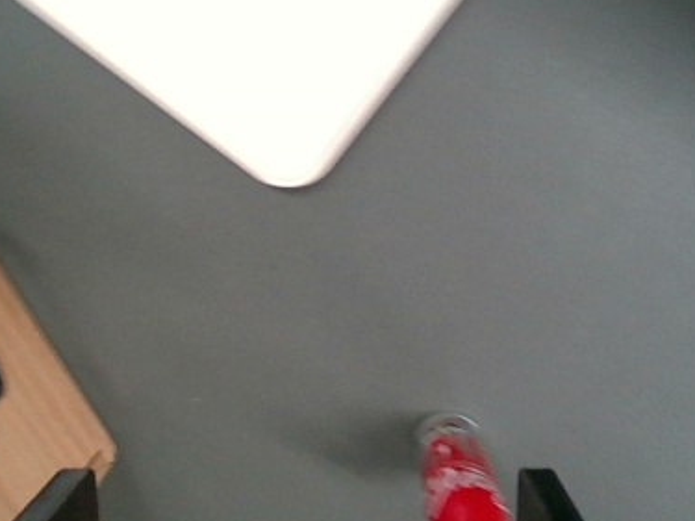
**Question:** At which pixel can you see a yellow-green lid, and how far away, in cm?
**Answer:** No yellow-green lid in view, so I can't say.

**Question:** how far is the surface at 673,4 from the red bottle at 464,512 in real life
(in cm) Answer in a sentence.
**Answer:** The Euclidean distance from the red bottle at 464,512 to the surface at 673,4 measures 37.8 cm.

